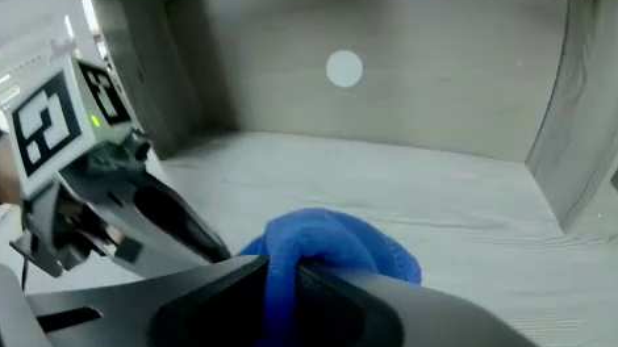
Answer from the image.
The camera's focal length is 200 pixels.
Q: For the small white round disc, is its width over 2 centimetres?
1: No 2: Yes
A: 2
Q: Which is closer to where the photo was taken from, the small white round disc or the bunched blue cloth?
1: the small white round disc 2: the bunched blue cloth
A: 2
